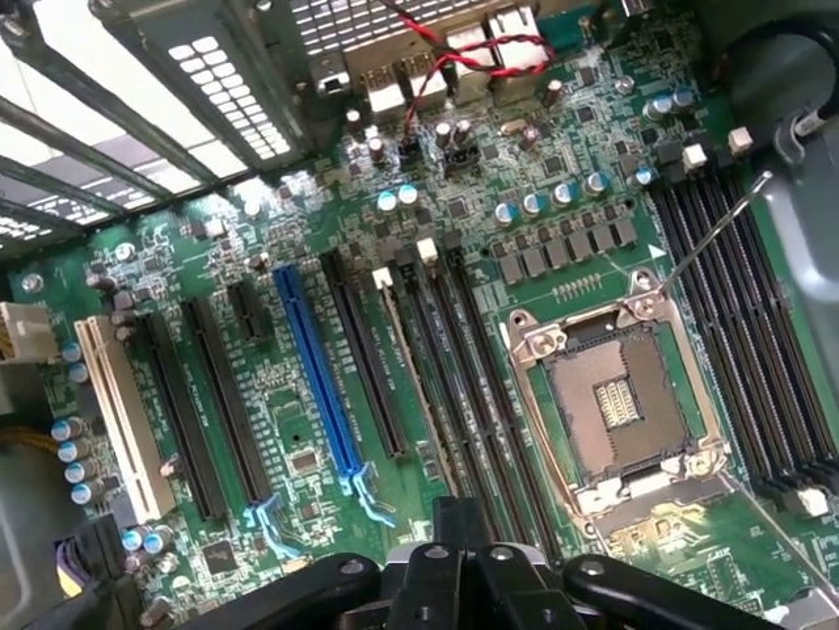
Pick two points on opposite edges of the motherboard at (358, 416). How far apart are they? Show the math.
Actual size ≈ 32.3 cm
Edge pixels: (87, 509), (785, 271)
Apparent size = √((785 - 87)² + (509 - 271)²) = 737 px
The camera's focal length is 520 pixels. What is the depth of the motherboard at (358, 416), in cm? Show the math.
Depth = focal length · actual size / apparent size = 520 · 32.3 / 737 = 22.8 cm
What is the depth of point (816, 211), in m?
0.209
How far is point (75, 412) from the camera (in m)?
0.222
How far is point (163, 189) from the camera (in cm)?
21.0
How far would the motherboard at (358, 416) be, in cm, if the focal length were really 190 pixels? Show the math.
Depth = focal length · actual size / apparent size = 190 · 32.3 / 737 = 8.3 cm
